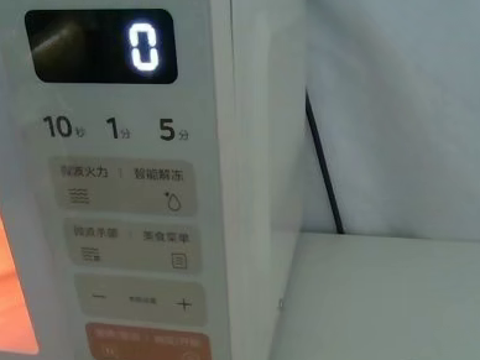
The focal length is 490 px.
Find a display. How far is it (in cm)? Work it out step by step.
Location: (78, 45)
Endpoints: (101, 11), (101, 82)
Size in pixels = 82 - 11 = 71 px
True size ≈ 2.3 cm
Distance = focal length · true size / size in pixels = 490 · 2.3 / 71 = 15.9 cm
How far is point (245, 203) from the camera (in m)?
0.202
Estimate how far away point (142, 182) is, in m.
0.180
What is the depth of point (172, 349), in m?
0.214
